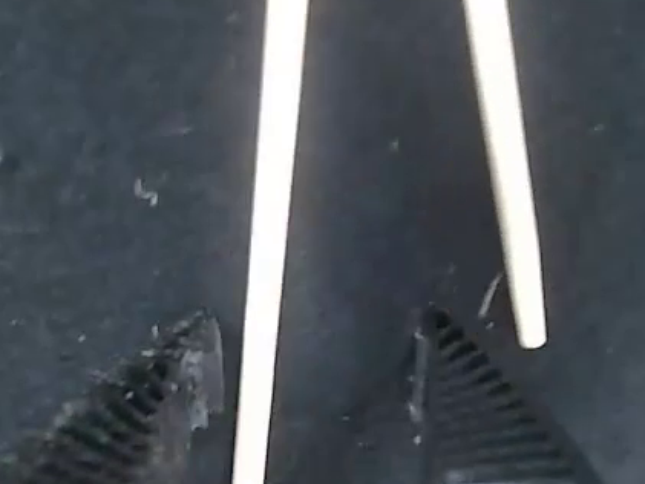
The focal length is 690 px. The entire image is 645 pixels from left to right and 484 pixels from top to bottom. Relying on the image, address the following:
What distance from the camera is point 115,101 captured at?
103 millimetres

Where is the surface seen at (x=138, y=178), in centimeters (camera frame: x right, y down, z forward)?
(-2.9, -1.0, 10.9)

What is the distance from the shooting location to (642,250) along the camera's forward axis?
15.1 centimetres

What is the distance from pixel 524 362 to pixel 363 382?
0.036 meters

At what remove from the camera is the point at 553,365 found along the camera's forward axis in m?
0.155

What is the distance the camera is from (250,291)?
124 mm

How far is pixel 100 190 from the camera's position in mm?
108

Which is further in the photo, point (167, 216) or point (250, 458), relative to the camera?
point (250, 458)

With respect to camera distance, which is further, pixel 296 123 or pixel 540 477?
pixel 296 123

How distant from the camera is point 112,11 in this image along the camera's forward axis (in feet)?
0.321

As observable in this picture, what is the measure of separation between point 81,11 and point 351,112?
0.046 metres

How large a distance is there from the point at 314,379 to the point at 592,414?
2.78 inches

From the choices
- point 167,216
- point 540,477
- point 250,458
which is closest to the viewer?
point 540,477

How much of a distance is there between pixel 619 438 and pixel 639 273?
1.74 inches

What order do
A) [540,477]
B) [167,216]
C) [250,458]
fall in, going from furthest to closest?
[250,458] > [167,216] > [540,477]

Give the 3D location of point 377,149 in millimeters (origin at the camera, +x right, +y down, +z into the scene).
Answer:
(10, -16, 121)

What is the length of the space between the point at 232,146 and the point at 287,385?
0.161ft

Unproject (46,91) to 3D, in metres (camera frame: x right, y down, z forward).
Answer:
(-0.041, -0.022, 0.099)

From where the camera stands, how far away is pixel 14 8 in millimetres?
94

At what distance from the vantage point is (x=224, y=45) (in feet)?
0.345

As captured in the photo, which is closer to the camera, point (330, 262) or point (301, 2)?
point (301, 2)

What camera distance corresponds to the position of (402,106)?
11.9 centimetres
